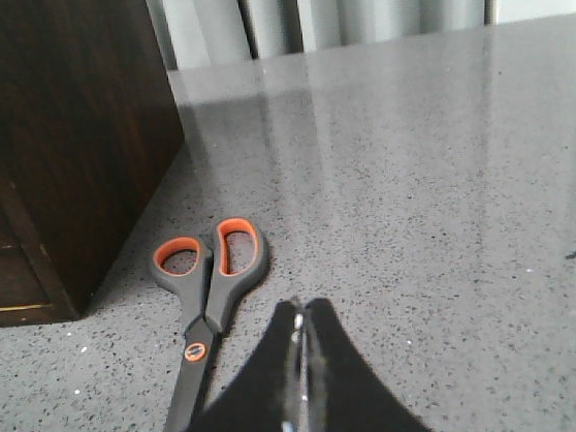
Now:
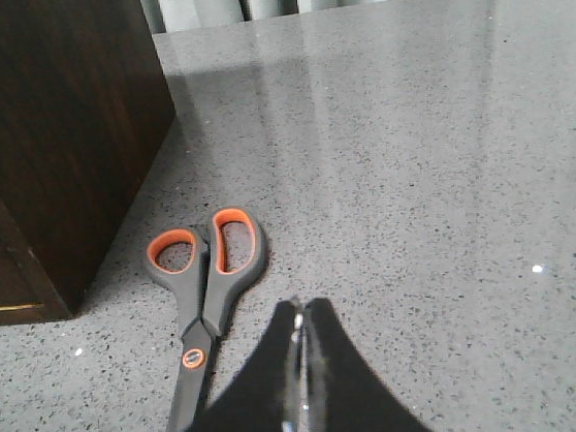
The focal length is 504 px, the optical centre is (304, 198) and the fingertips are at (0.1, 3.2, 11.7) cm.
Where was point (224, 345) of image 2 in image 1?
[226, 342]
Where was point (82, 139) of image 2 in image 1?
[96, 150]
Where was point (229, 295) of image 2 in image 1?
[231, 295]
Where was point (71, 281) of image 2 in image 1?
[80, 281]
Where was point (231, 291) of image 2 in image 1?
[233, 292]
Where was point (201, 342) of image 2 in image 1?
[203, 337]
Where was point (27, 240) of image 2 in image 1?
[40, 237]
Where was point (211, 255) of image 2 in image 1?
[214, 260]
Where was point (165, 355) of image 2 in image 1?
[168, 351]
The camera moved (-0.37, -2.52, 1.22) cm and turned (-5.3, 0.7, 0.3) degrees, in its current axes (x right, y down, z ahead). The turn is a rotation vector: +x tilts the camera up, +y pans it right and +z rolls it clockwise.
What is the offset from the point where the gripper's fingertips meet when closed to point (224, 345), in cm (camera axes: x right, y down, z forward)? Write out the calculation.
In image 1: (226, 342)
Lens distortion: small
With the camera's turn undone = (226, 342) rotated by (5.3, -0.7, -0.3) degrees = (222, 293)
Disparity in y = 293 - 345 = -52 px
Pixels from centre = 293 - 198 = 95 px
Depth = (focal length × move down - pixels from centre × move ahead) / disparity = (504 × (-2.52) - 95 × 1.22) / (-52) = (-1270.08 - 115.9) / (-52) = -1385.98 / (-52) = 26.7 cm
Right of the camera = (x - centre x) × depth / focal length = (224 - 304) × 26.7 / 504 = -4.2 cm
Down from the camera = (y - centre y) × depth / focal length = (345 - 198) × 26.7 / 504 = 7.8 cm
Offset = (right, down, depth) - fingertips = (-4.2, 7.8, 26.7) - (0.1, 3.2, 11.7) = (-4.3, 4.6, 15.0) cm
Between the fingers? no
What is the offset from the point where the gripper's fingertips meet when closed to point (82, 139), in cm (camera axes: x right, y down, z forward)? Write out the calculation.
In image 1: (96, 150)
Lens distortion: small
With the camera's turn undone = (96, 150) rotated by (5.3, -0.7, -0.3) degrees = (86, 103)
Disparity in y = 103 - 139 = -36 px
Pixels from centre = 103 - 198 = -95 px
Depth = (focal length × move down - pixels from centre × move ahead) / disparity = (504 × (-2.52) - (-95) × 1.22) / (-36) = (-1270.08 - (-115.9)) / (-36) = -1154.18 / (-36) = 32.1 cm
Right of the camera ≈ -14.0 cm
Down from the camera ≈ -3.7 cm
Offset = (right, down, depth) - fingertips = (-14.0, -3.7, 32.1) - (0.1, 3.2, 11.7) = (-14.1, -6.9, 20.4) cm
Between the fingers? no
